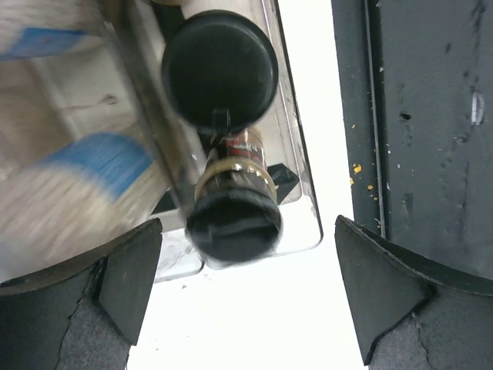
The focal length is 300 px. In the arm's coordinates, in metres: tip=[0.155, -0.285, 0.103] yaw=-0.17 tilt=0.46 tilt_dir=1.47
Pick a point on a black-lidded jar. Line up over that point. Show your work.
Black-lidded jar: pixel (235, 221)
Where the gripper would land: (247, 223)
Gap right in the picture: about -0.004 m
Gap up in the picture: about 0.017 m
Picture right, in the arm's axes = (cos(yaw), sin(yaw)) = (cos(-0.17), sin(-0.17)) = (0.986, -0.169)
Picture up, in the arm's axes = (-sin(yaw), cos(yaw)) = (0.169, 0.986)
Move = gap right * picture right + gap up * picture up = -0.004 * (0.986, -0.169) + 0.017 * (0.169, 0.986) = (-0.001, 0.017) m
Target = tip + move = (0.155, -0.285) + (-0.001, 0.017) = (0.154, -0.268) m
Distance to move = sqrt((-0.001)^2 + 0.017^2) = 0.017 m
Lined up before the move (within 0.02 m)? 0.017 < 0.02, so yes
